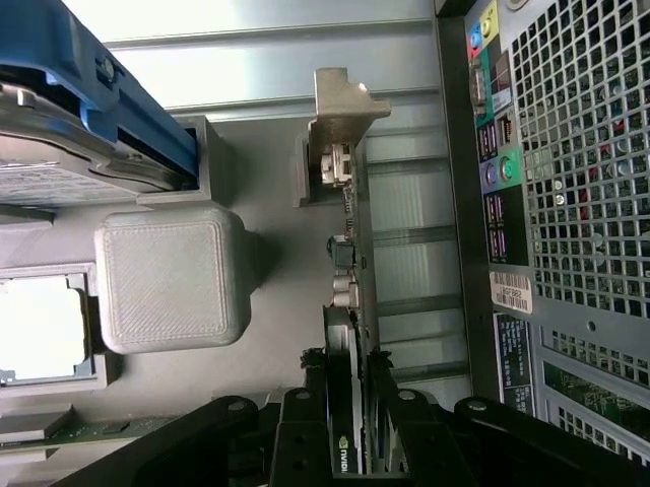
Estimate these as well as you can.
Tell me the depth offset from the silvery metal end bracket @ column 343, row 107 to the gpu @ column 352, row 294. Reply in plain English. Compared with the silvery metal end bracket @ column 343, row 107, the gpu @ column 352, row 294 is farther from the lens by 5.2 centimeters.
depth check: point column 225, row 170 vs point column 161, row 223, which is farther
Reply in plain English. Given point column 225, row 170 and point column 161, row 223, the farther one from the lens is point column 225, row 170.
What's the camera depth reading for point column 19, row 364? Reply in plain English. The estimated depth of point column 19, row 364 from the camera is 19.6 centimeters.
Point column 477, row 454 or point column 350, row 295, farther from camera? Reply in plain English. In this photo, of point column 477, row 454 and point column 350, row 295, the more distant one is point column 350, row 295.
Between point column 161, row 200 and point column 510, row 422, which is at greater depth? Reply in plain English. In this photo, of point column 161, row 200 and point column 510, row 422, the more distant one is point column 161, row 200.
